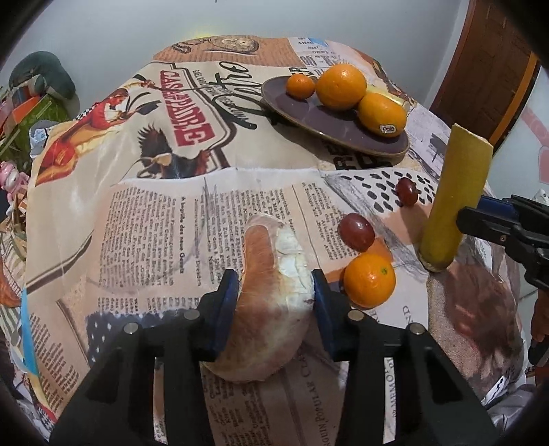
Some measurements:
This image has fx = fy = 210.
[INFO] d(the point at x=235, y=313, the curved peeled fruit wedge located at x=271, y=292): 2 cm.
[INFO] the point at x=298, y=222 to the point at x=451, y=211 straight line: 11 cm.
[INFO] depth at the point at x=298, y=222: 15 cm.
[INFO] sensor-to-curved peeled fruit wedge located at x=271, y=292 distance: 10 cm.
